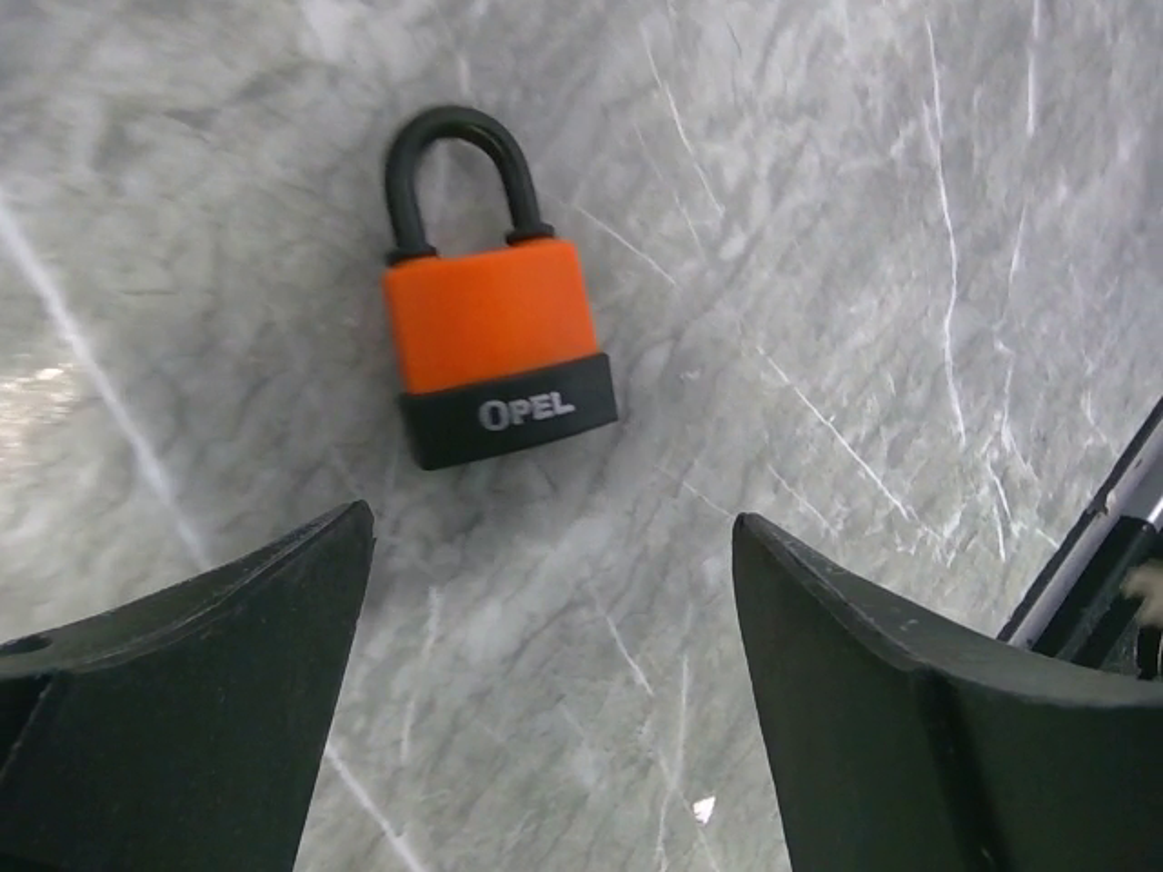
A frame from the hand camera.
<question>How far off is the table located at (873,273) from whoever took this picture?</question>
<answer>214 mm.</answer>
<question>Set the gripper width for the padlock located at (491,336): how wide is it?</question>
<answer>41 mm.</answer>
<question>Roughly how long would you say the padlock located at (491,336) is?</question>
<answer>72 mm.</answer>
